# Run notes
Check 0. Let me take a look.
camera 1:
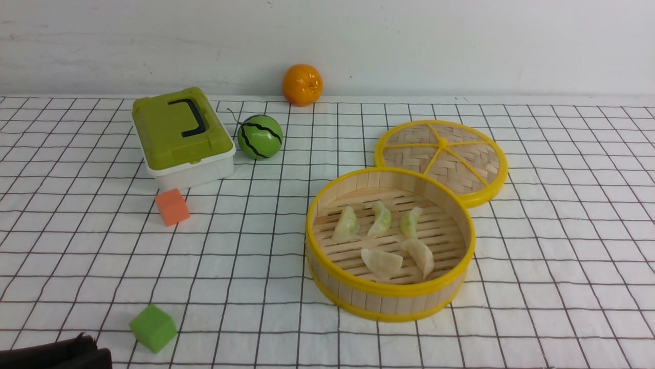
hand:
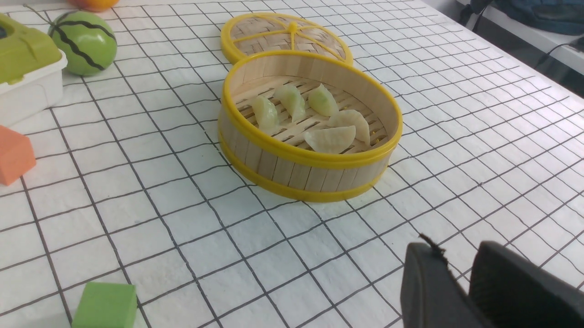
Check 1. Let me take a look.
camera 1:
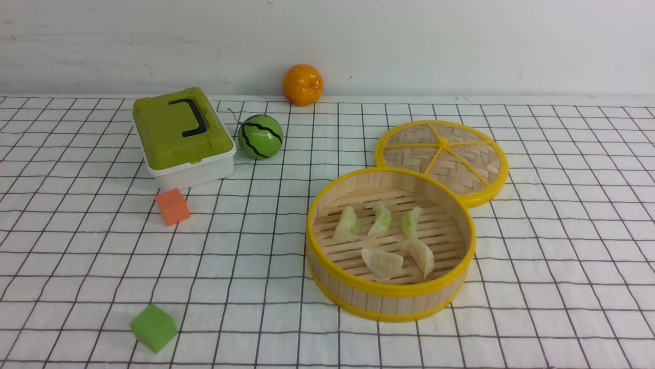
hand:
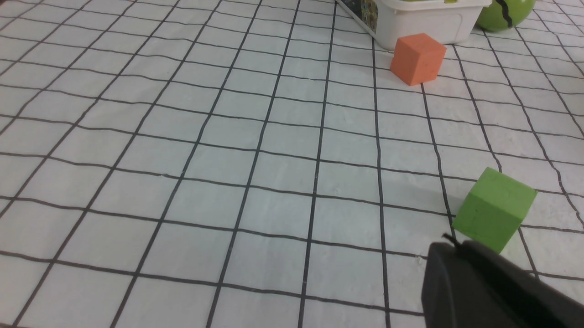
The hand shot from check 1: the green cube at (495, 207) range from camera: 10.0 inches
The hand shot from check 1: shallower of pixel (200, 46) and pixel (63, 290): pixel (63, 290)
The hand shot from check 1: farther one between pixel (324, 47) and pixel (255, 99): pixel (324, 47)
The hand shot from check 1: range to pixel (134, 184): 11.1 inches
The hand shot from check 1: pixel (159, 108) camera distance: 13.7 inches
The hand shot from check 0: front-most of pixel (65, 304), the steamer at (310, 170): pixel (65, 304)
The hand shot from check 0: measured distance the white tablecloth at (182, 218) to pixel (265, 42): 14.2 inches
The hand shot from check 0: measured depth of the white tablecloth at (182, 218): 15.8 inches
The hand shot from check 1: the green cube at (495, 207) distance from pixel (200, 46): 12.7 inches
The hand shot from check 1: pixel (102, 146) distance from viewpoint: 12.1 inches
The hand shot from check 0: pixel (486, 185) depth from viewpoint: 22.1 inches
